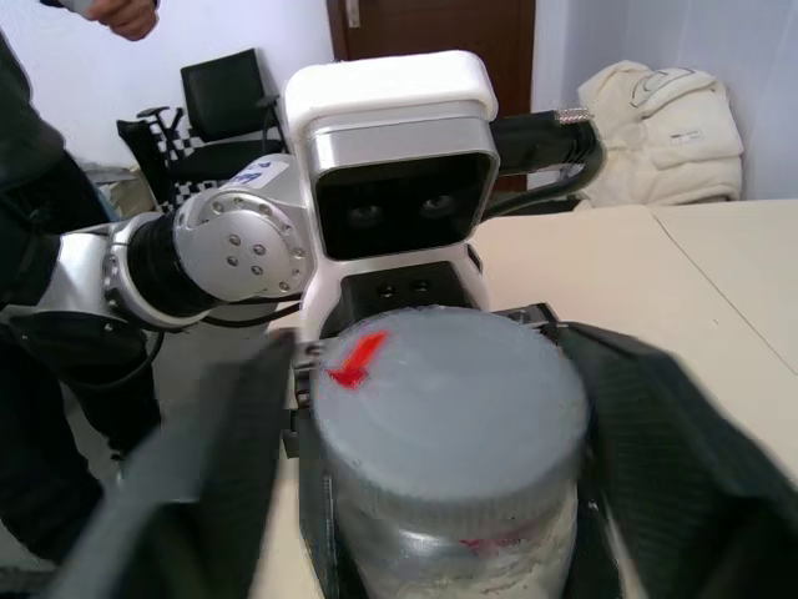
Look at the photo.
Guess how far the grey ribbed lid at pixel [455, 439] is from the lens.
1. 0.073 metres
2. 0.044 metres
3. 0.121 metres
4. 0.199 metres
1
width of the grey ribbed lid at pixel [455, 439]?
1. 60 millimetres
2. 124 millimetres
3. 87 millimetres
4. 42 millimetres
4
